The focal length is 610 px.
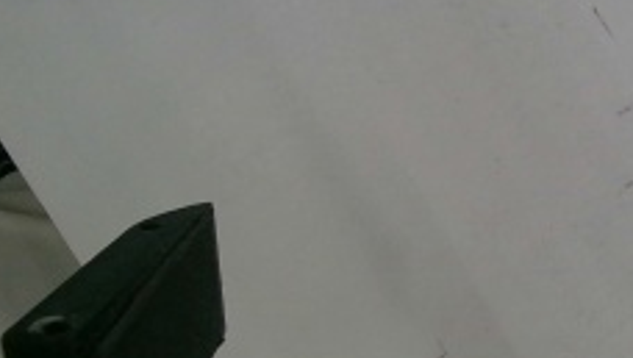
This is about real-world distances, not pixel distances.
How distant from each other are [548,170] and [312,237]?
0.332 ft

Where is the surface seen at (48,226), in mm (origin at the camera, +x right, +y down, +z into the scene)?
(-160, 29, 394)

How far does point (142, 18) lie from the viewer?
0.868 ft

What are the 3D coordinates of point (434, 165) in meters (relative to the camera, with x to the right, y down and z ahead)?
(0.049, -0.006, 0.245)

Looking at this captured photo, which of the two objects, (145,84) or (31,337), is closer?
(31,337)

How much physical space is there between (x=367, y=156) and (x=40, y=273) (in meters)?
0.238

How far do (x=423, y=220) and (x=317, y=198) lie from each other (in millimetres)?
44

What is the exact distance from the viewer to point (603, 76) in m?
0.241

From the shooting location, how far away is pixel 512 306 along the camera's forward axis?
0.236 meters

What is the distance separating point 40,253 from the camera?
389 millimetres

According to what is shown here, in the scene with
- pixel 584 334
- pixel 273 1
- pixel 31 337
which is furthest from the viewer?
pixel 273 1

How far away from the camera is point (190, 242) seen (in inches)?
3.51

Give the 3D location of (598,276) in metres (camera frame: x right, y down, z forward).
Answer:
(0.116, 0.040, 0.233)

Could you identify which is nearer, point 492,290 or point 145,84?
point 492,290

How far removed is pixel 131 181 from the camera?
258 mm

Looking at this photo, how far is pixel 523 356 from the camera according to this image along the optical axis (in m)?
0.233

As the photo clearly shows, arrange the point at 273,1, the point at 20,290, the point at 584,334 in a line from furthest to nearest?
the point at 20,290 → the point at 273,1 → the point at 584,334

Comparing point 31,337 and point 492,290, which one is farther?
point 492,290

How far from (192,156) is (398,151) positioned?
84mm

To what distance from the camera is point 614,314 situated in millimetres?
231

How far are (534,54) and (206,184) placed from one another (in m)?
0.146

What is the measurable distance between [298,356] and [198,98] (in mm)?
112

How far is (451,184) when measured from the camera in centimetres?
24.3
